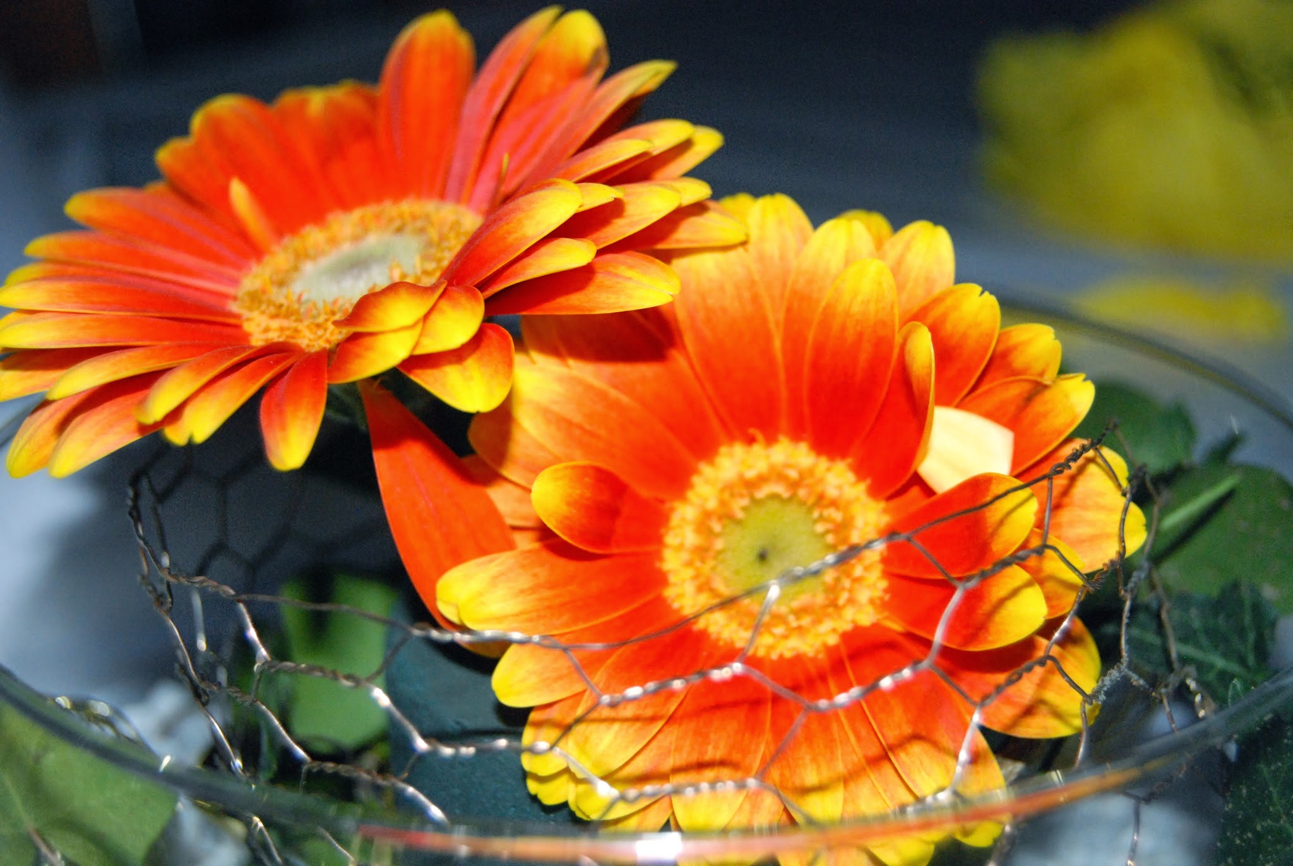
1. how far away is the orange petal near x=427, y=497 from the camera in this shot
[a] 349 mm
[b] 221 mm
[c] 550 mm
[b]
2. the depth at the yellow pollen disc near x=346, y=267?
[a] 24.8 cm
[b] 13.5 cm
[a]
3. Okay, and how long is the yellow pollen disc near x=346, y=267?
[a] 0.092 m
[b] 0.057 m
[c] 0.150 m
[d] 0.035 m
[d]
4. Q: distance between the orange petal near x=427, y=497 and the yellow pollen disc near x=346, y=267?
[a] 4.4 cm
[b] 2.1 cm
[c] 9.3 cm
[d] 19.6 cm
[a]
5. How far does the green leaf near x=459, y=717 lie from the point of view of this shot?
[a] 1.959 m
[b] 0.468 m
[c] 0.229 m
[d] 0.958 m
[c]
